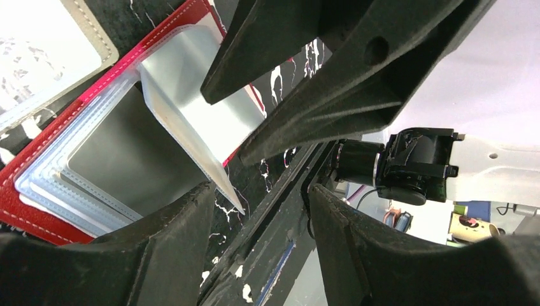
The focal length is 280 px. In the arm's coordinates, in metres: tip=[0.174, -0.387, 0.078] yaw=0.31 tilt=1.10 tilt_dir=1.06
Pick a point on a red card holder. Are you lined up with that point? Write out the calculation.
Red card holder: at (25, 217)
Going straight down, the gripper lands at: (181, 169)
Error right in the picture ≈ -0.085 m
Error up in the picture ≈ -0.002 m
Picture right, in the arm's axes = (cos(yaw), sin(yaw)) = (cos(0.31), sin(0.31)) = (0.952, 0.305)
Picture up, in the arm's axes = (-sin(yaw), cos(yaw)) = (-0.305, 0.952)
Move = error right × picture right + error up × picture up = -0.085 × (0.952, 0.305) + (-0.002) × (-0.305, 0.952) = (-0.080, -0.028) m
Target = tip + move = (0.174, -0.387) + (-0.080, -0.028) = (0.094, -0.415) m
Distance to move = √((-0.080)² + (-0.028)²) = 0.085 m
Lined up (within 0.02 m)? 0.085 ≥ 0.02, so no
